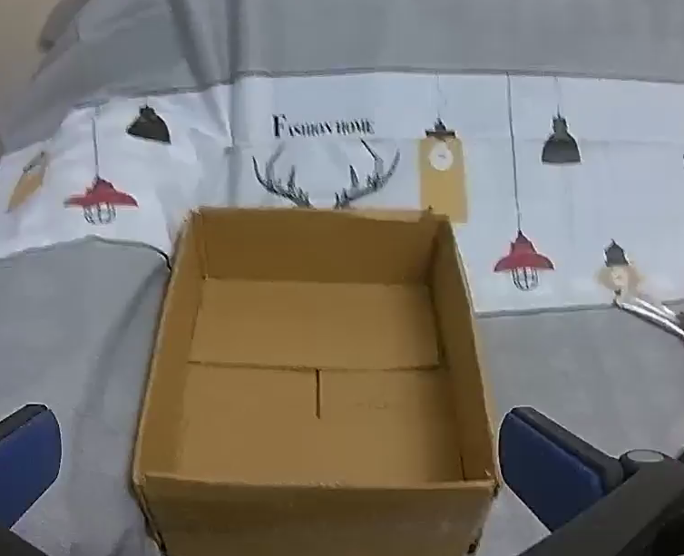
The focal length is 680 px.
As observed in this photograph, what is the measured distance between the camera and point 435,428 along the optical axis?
64.9 cm

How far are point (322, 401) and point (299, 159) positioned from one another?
31.7 cm

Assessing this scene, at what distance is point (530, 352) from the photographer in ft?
2.525

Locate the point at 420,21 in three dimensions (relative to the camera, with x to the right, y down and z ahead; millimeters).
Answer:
(106, -333, 840)

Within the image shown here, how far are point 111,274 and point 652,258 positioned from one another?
0.685m

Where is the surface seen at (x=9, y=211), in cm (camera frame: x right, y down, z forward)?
(-37.4, -7.3, 70.1)

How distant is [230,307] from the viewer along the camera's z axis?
29.79 inches

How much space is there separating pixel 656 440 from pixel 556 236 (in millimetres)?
303

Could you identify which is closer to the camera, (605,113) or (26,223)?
(26,223)

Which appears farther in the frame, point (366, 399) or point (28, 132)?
point (28, 132)

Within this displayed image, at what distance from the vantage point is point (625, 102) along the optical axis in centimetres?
86.7

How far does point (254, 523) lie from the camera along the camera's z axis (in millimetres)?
519

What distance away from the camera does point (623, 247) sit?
0.860 metres

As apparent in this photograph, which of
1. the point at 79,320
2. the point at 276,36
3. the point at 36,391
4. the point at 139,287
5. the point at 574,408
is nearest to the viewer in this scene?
the point at 36,391

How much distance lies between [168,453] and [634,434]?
0.480m

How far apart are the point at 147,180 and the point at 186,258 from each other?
4.58 inches

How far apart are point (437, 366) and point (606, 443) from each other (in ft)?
0.662

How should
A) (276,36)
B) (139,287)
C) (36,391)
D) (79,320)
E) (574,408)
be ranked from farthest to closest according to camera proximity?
(276,36), (574,408), (139,287), (79,320), (36,391)

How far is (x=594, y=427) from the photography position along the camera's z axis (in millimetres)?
686

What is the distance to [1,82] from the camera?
1119mm

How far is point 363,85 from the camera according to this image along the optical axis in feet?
2.763

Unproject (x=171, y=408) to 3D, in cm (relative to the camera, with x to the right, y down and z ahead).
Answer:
(-15.6, 12.2, 61.0)
